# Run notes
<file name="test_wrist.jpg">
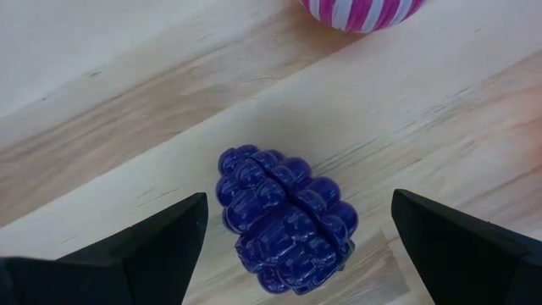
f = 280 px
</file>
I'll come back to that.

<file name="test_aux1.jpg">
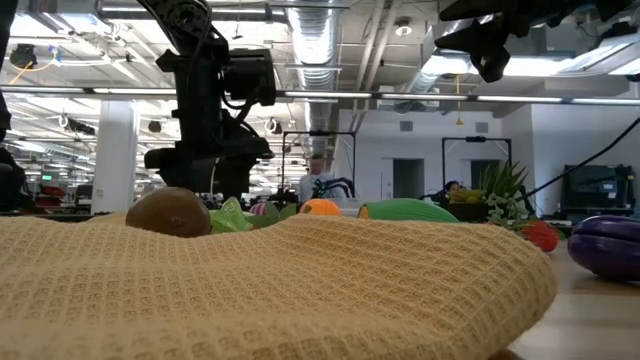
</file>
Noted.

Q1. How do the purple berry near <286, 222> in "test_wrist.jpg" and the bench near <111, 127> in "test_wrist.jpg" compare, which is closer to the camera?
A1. The purple berry

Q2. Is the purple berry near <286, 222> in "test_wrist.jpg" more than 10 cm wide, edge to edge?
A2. No

